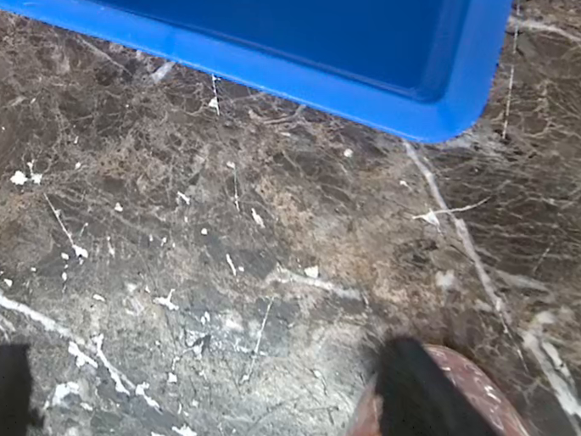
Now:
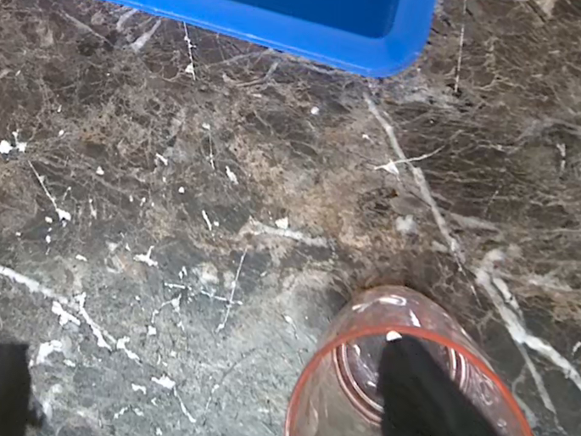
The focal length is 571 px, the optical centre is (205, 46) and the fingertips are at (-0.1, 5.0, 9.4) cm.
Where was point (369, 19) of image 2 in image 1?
[417, 75]
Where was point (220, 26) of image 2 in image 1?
[252, 83]
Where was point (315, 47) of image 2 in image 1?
[359, 111]
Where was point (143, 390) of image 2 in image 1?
out of view
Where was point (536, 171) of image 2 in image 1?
out of view
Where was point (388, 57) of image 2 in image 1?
[443, 127]
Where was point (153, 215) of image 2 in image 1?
[174, 257]
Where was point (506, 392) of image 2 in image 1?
out of view
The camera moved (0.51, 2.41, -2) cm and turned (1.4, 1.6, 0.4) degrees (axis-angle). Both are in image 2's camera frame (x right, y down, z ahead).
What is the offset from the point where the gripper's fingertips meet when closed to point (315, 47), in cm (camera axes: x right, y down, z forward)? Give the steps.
In image 1: (359, 111)
Lens distortion: small
Without the rotation = (359, 111) rotated by (-1.4, -1.6, -0.4) degrees = (343, 124)
Parallax in y = 124 − 47 = 77 px
Pixels from centre = 124 − 46 = 78 px
Depth = (focal length × move down − pixels from centre × move ahead) / parallax = (571 × 2.41 − 78 × (-2)) / 77 = (1376.11 − (-156)) / 77 = 1532.11 / 77 = 19.9 cm
Right of the camera = (x − centre x) × depth / focal length = (315 − 205) × 19.9 / 571 = 3.8 cm
Down from the camera = (y − centre y) × depth / focal length = (47 − 46) × 19.9 / 571 = 0.0 cm
From the fingertips = (right, down, depth) − fingertips = (3.8, 0.0, 19.9) − (-0.1, 5.0, 9.4) = (3.9, -5.0, 10.5) cm
Between the fingers? no
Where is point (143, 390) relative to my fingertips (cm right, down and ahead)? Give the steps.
In image 1: out of view, so can't triangulate
Depth by eye ≈ 31.7 cm
Right of the camera ≈ -3.5 cm
Down from the camera ≈ 17.9 cm
From the fingertips = (right, down, depth) − fingertips = (-3.5, 17.9, 31.7) − (-0.1, 5.0, 9.4) = (-3.4, 12.9, 22.3) cm
Between the fingers? no
